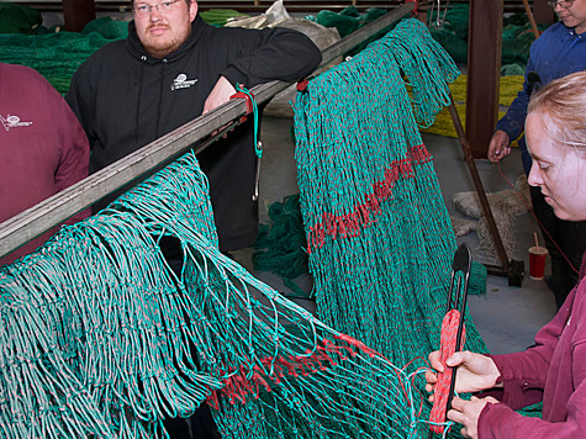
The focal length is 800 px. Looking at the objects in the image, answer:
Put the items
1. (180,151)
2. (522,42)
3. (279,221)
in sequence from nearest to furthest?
(180,151)
(279,221)
(522,42)

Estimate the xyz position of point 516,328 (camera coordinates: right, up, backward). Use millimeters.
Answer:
(917, -450, -3311)

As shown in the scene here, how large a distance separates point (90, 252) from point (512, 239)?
3.19 m

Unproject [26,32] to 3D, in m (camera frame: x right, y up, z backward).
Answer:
(-3.68, 2.58, -10.94)

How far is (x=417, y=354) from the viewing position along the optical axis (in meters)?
2.68

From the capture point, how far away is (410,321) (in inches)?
105

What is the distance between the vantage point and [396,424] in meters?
1.60

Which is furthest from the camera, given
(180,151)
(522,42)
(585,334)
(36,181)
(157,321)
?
(522,42)

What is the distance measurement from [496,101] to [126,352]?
4.64 metres

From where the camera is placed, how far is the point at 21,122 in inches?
78.9

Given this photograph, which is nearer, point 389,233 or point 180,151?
point 180,151

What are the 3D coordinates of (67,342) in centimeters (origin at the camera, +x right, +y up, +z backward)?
(-34, -18, -118)

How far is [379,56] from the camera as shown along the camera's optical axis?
257cm

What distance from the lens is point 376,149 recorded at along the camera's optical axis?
242 cm

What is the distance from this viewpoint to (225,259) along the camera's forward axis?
1.42m

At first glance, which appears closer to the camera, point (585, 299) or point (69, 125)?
point (585, 299)

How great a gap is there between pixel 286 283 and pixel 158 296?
2515mm

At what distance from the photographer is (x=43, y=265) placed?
119 centimetres

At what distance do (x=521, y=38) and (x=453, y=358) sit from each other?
7.35 metres

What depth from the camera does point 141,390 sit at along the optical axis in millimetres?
1306

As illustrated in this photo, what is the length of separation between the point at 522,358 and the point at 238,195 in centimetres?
110

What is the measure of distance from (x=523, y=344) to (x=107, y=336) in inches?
91.0

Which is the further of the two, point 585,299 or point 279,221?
point 279,221
